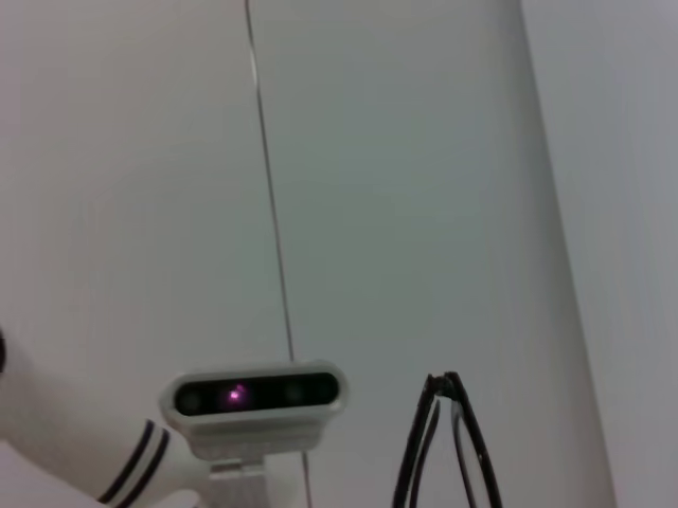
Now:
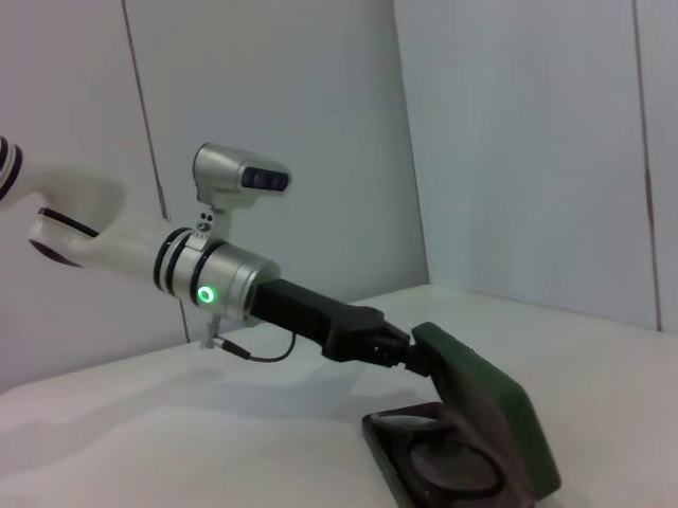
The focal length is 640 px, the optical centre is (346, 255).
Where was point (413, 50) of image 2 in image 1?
[593, 276]
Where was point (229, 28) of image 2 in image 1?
[384, 262]
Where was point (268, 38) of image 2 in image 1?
[425, 269]
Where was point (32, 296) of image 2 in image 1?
out of view
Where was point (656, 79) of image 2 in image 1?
out of view
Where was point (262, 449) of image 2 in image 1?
out of view
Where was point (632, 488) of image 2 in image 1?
out of view
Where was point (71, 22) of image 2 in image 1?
[229, 267]
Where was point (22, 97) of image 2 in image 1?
[177, 341]
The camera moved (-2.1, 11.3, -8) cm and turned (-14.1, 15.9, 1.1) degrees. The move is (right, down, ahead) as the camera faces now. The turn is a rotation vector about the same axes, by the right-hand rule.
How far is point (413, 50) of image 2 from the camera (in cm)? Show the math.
Same point in image 1: (593, 276)
Lens distortion: small
Without the rotation = (593, 276) rotated by (14.1, -15.9, -1.1) degrees = (406, 116)
Disparity in y = 116 - 50 = 66 px
Pixels from centre = 116 - 255 = -139 px
Depth = (focal length * move down - pixels from centre * move ahead) / disparity = (640 * 11.3 - (-139) * (-8)) / 66 = (7232 - 1112) / 66 = 6120 / 66 = 92.7 cm
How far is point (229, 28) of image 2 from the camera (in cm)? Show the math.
Same point in image 1: (384, 262)
Lens distortion: small
Without the rotation = (384, 262) rotated by (14.1, -15.9, -1.1) degrees = (200, 100)
Disparity in y = 100 - 28 = 72 px
Pixels from centre = 100 - 255 = -155 px
Depth = (focal length * move down - pixels from centre * move ahead) / disparity = (640 * 11.3 - (-155) * (-8)) / 72 = (7232 - 1240) / 72 = 5992 / 72 = 83.2 cm
